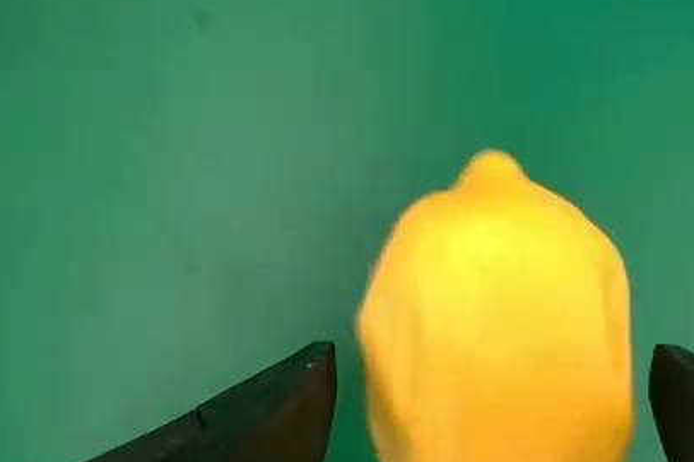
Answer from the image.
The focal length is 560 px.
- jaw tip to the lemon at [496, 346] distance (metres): 0.020
